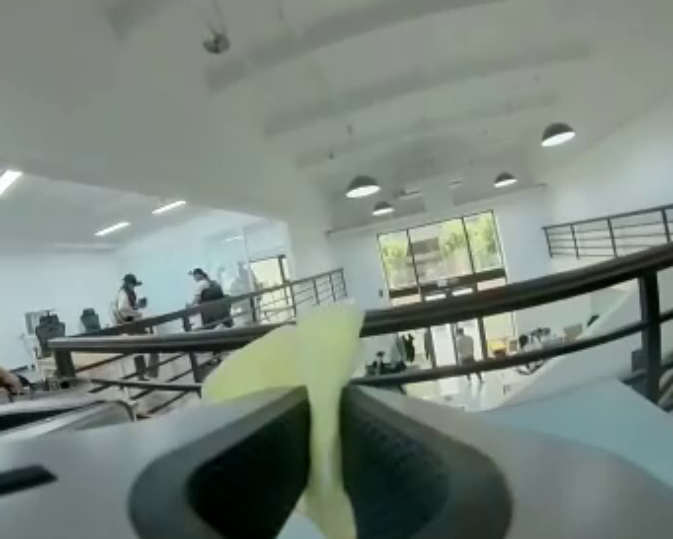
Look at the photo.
Q: How much depth separates the surface at (166, 105) from the surface at (373, 58), in m? Return JSON.
A: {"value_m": 0.82}
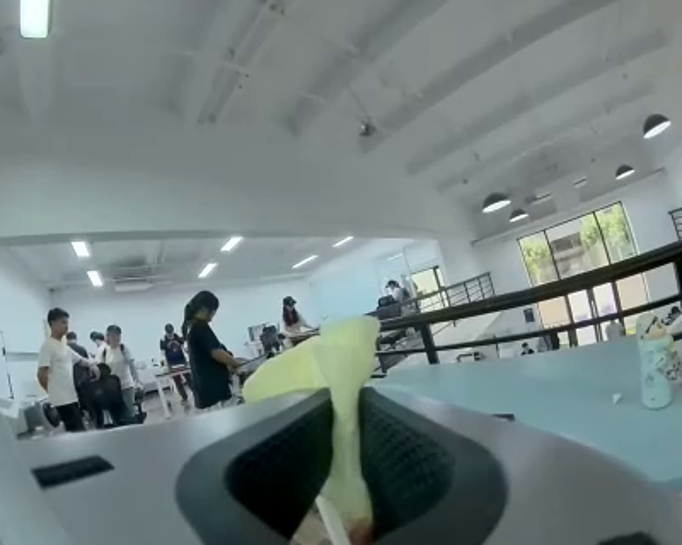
Q: How much depth separates the surface at (461, 70) from the surface at (353, 138), in m? Return JSON.
A: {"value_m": 1.15}
